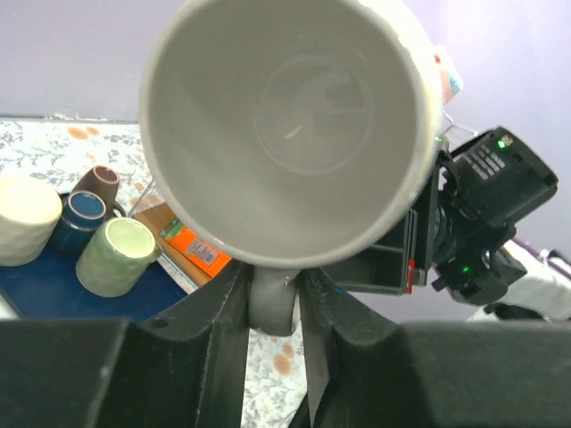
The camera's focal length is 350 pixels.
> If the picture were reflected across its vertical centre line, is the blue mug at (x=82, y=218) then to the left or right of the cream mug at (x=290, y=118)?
right
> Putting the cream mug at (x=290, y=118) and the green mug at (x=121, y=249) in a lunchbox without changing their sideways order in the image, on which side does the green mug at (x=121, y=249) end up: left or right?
left
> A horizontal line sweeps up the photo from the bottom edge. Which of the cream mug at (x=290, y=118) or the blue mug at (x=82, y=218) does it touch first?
the blue mug
